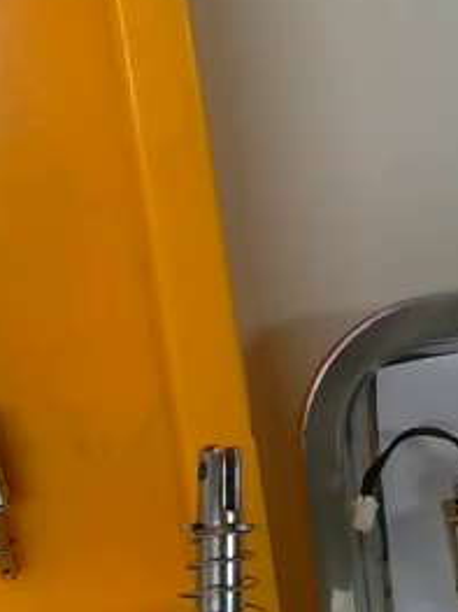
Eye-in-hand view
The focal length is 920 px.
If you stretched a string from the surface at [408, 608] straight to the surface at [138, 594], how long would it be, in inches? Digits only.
3.4

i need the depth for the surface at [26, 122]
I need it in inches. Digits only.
10.2

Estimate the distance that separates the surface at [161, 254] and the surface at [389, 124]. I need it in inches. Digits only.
4.0

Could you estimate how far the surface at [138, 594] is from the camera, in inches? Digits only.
11.2

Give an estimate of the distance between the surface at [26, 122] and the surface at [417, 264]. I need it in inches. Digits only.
4.8

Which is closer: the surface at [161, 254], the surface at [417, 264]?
surface at [161, 254]

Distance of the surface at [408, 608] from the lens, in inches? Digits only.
11.4

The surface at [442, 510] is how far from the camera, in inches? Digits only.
11.2

